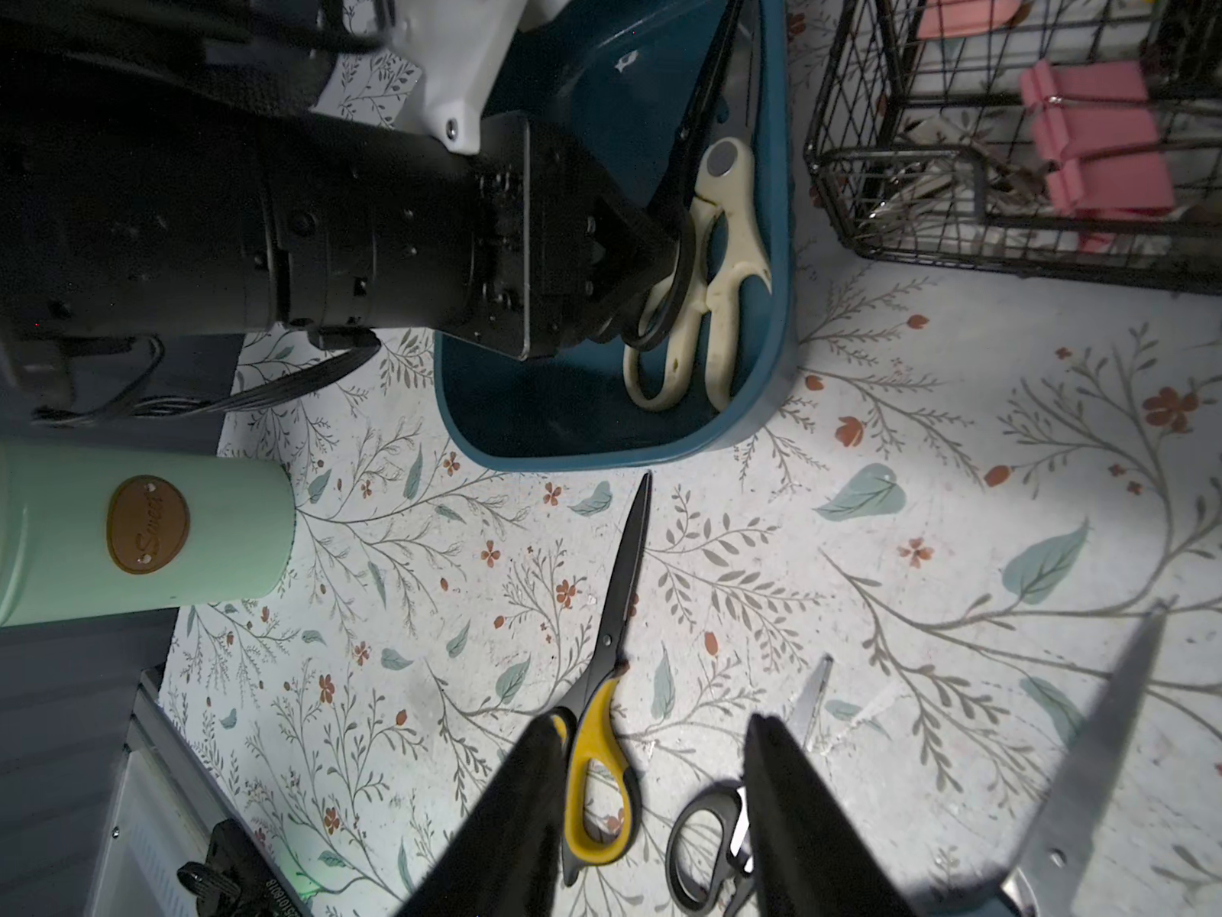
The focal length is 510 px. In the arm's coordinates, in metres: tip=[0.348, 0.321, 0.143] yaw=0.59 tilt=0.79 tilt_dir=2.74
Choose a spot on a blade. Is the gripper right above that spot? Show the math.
Blade: at (1056, 851)
Spot straight below the gripper: (818, 637)
Gap right in the picture ~ 0.071 m
Gap up in the picture ~ -0.054 m
Picture right, in the arm's axes = (cos(yaw), sin(yaw)) = (cos(0.59), sin(0.59)) = (0.831, 0.556)
Picture up, in the arm's axes = (-sin(yaw), cos(yaw)) = (-0.556, 0.831)
Move = gap right * picture right + gap up * picture up = 0.071 * (0.831, 0.556) + (-0.054) * (-0.556, 0.831) = (0.089, -0.005) m
Goal = tip + move = (0.348, 0.321) + (0.089, -0.005) = (0.437, 0.316) m
Distance to move = sqrt(0.089**2 + (-0.005)**2) = 0.089 m
Lined up (within 0.02 m)? 0.089 >= 0.02, so no
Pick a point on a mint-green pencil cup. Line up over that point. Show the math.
Mint-green pencil cup: at (98, 529)
Spot straight below the gripper: (818, 637)
Gap right in the picture ~ -0.392 m
Gap up in the picture ~ 0.040 m
Picture right, in the arm's axes = (cos(yaw), sin(yaw)) = (cos(0.59), sin(0.59)) = (0.831, 0.556)
Picture up, in the arm's axes = (-sin(yaw), cos(yaw)) = (-0.556, 0.831)
Move = gap right * picture right + gap up * picture up = -0.392 * (0.831, 0.556) + 0.040 * (-0.556, 0.831) = (-0.348, -0.185) m
Goal = tip + move = (0.348, 0.321) + (-0.348, -0.185) = (0.000, 0.136) m
Distance to move = sqrt((-0.348)**2 + (-0.185)**2) = 0.394 m
Lined up before the move (within 0.02 m)? 0.394 >= 0.02, so no
